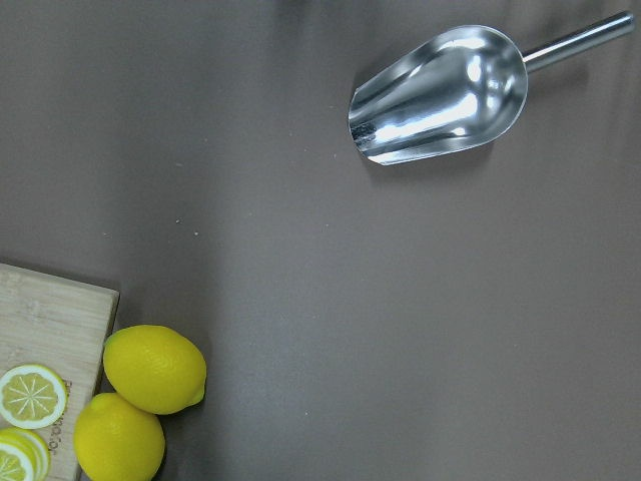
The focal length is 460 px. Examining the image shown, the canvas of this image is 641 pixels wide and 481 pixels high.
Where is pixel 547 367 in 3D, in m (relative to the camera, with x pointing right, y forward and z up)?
(0.224, 0.459, -0.127)

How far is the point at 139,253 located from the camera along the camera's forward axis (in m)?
0.415

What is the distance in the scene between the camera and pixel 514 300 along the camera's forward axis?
449 millimetres

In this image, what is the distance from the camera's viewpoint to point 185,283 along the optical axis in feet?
1.382

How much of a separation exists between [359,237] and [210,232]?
0.135 m

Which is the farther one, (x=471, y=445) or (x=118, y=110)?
(x=471, y=445)

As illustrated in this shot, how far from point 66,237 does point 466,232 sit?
1.191 feet

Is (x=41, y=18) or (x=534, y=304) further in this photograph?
(x=534, y=304)

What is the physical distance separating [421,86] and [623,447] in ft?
1.379

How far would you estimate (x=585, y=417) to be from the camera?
46.8 cm

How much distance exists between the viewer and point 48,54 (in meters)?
0.392

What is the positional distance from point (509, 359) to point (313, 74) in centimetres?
32.9

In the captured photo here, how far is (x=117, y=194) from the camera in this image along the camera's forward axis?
408 mm

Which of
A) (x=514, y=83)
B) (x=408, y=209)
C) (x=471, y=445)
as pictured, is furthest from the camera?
(x=471, y=445)

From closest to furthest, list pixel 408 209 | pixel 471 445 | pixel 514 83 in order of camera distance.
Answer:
pixel 514 83 < pixel 408 209 < pixel 471 445

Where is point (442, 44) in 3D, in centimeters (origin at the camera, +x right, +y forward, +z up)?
(10.0, 38.4, 16.1)

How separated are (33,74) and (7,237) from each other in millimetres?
143

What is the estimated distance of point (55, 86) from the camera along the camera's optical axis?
395 mm

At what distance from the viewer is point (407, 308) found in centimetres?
44.1

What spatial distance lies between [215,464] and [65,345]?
177 mm

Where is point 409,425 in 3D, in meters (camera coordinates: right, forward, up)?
(0.085, 0.453, -0.182)

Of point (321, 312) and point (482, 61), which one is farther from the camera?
point (321, 312)

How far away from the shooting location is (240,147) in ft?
1.354
